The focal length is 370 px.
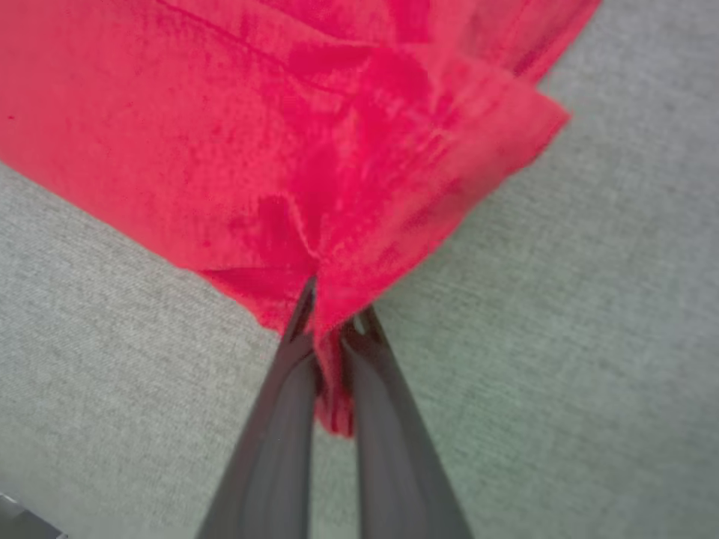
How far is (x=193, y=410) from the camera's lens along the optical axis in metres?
0.112

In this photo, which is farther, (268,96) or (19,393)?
(19,393)

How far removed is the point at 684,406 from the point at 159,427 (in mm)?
156

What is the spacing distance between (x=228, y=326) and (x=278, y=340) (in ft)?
0.053

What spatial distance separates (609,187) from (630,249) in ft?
0.057

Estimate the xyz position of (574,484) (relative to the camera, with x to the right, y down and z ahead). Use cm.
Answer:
(6.1, 6.1, 10.7)

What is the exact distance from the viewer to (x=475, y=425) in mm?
106

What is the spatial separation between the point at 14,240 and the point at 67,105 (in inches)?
1.96

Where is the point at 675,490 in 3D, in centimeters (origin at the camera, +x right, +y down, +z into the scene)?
(8.9, 6.3, 10.5)

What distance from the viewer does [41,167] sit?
10.5 cm

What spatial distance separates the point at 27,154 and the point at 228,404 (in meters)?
0.103

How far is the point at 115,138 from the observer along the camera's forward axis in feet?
0.334

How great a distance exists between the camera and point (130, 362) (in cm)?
11.2

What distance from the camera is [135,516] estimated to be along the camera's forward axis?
0.123 meters

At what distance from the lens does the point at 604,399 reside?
10.4 cm

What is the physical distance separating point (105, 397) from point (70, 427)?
0.072ft

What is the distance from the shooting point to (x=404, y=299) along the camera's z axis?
0.339 ft

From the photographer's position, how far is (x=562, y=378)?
0.104 meters

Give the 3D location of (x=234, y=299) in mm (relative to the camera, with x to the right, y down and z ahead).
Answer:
(-37, 9, 106)
